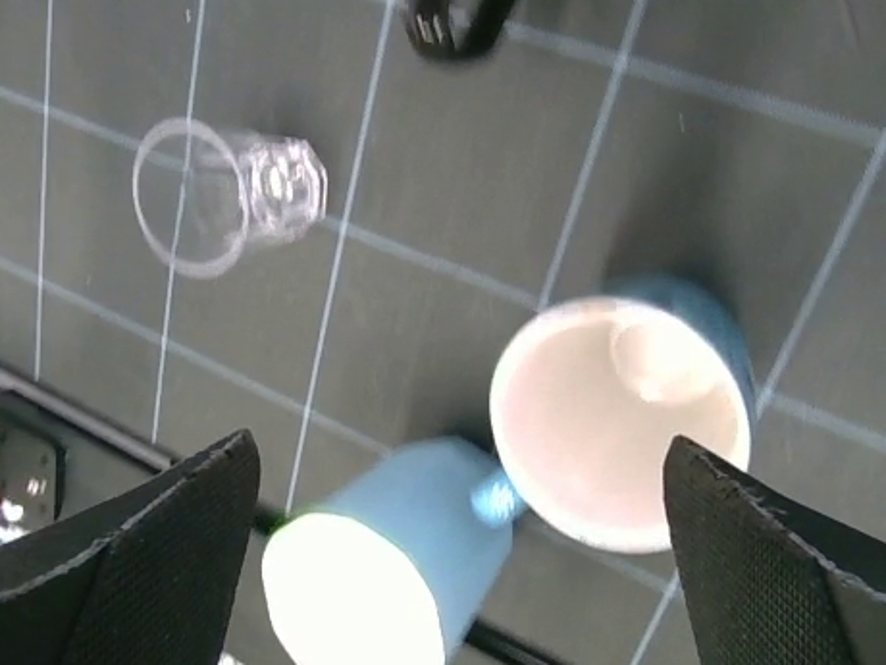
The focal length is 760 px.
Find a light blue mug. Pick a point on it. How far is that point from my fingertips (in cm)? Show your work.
Where the fingertips would meet: pixel (458, 449), depth ≈ 14.9 cm
Light blue mug: pixel (378, 579), depth ≈ 28.3 cm
Forward = object depth − fingertip depth = 28.3 − 14.9 = 13.4 cm
Right of the fingertips ≈ -3.3 cm
Down from the fingertips ≈ 6.5 cm
Total distance = √(forward² + right² + down²) = √(13.4² + (-3.3)² + 6.5²) = 15.3 cm
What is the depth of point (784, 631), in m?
0.093
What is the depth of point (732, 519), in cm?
11.1
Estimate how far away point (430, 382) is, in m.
0.382
